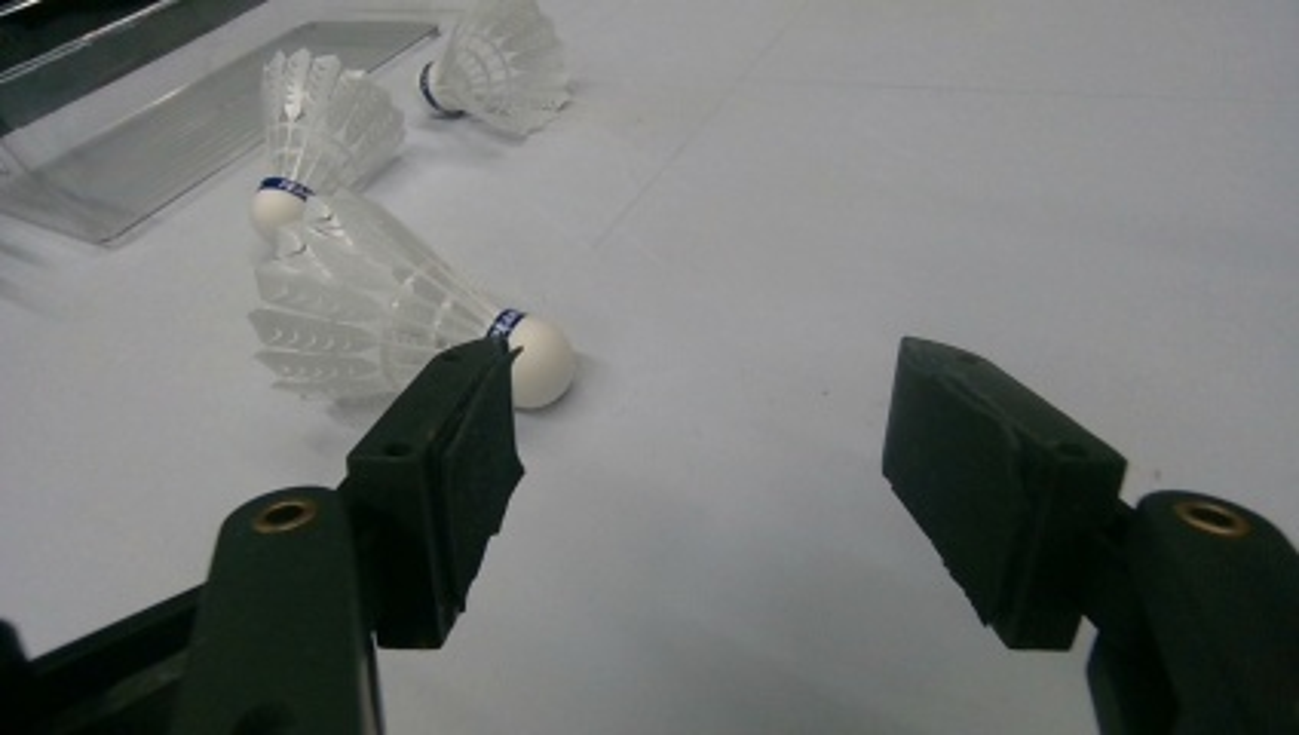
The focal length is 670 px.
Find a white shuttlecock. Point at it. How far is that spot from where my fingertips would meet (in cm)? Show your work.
Where the fingertips would meet: pixel (700, 418), depth ≈ 11.2 cm
White shuttlecock: pixel (335, 124), depth ≈ 28.1 cm
Forward = object depth - fingertip depth = 28.1 - 11.2 = 16.9 cm
Right of the fingertips ≈ -14.1 cm
Down from the fingertips ≈ -11.3 cm
Total distance = √(forward² + right² + down²) = √(16.9² + (-14.1)² + (-11.3)²) = 24.7 cm
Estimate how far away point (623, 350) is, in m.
0.202
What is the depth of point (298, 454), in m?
0.197
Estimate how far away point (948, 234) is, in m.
0.212
